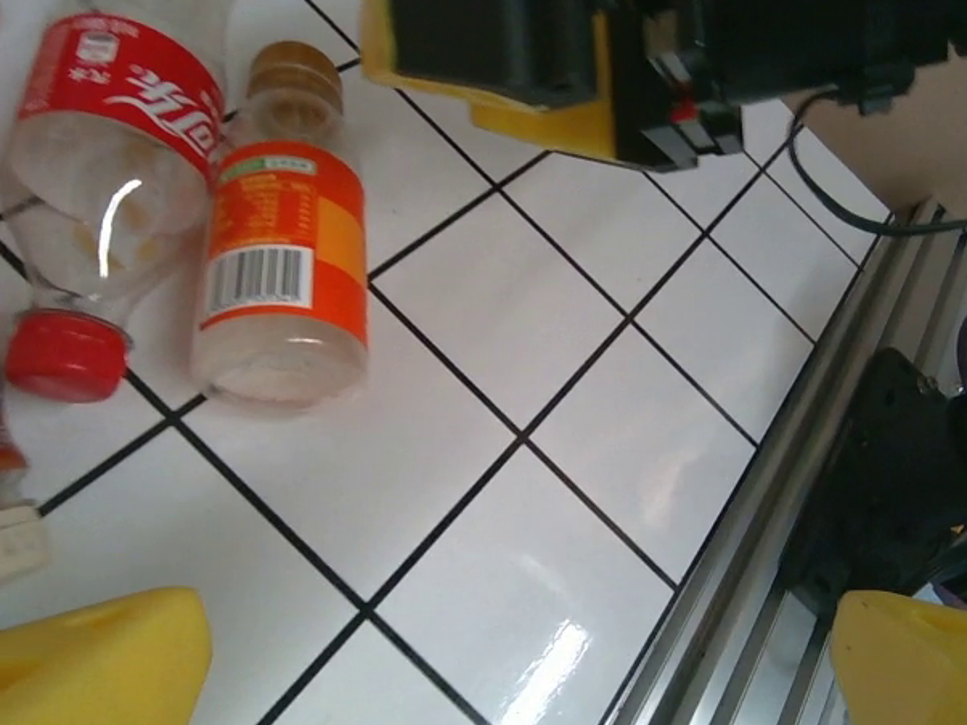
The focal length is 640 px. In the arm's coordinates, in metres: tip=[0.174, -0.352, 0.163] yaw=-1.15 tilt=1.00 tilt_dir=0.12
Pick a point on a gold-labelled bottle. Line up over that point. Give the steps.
Gold-labelled bottle: pixel (280, 336)
Going straight down, the gripper lands at: (332, 673)
Error right in the image ≈ -0.038 m
Error up in the image ≈ 0.093 m
Image right, in the arm's axes = (cos(yaw), sin(yaw)) = (cos(-1.15), sin(-1.15)) = (0.408, -0.913)
Image up, in the arm's axes = (-sin(yaw), cos(yaw)) = (0.913, 0.408)
Move = error right × image right + error up × image up = -0.038 × (0.408, -0.913) + 0.093 × (0.913, 0.408) = (0.069, 0.073) m
New position = tip + move = (0.174, -0.352) + (0.069, 0.073) = (0.243, -0.279) m
Distance to move = √(0.069² + 0.073²) = 0.100 m
Lined up before moving (within 0.02 m)? 0.100 ≥ 0.02, so no
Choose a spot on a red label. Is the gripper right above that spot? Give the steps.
Red label: pixel (105, 65)
Going straight down, the gripper lands at: (332, 673)
Error right in the image ≈ -0.108 m
Error up in the image ≈ 0.175 m
Image right, in the arm's axes = (cos(yaw), sin(yaw)) = (cos(-1.15), sin(-1.15)) = (0.408, -0.913)
Image up, in the arm's axes = (-sin(yaw), cos(yaw)) = (0.913, 0.408)
Move = error right × image right + error up × image up = -0.108 × (0.408, -0.913) + 0.175 × (0.913, 0.408) = (0.116, 0.170) m
New position = tip + move = (0.174, -0.352) + (0.116, 0.170) = (0.290, -0.182) m
Distance to move = √(0.116² + 0.170²) = 0.206 m
Lined up (within 0.02 m)? 0.206 ≥ 0.02, so no
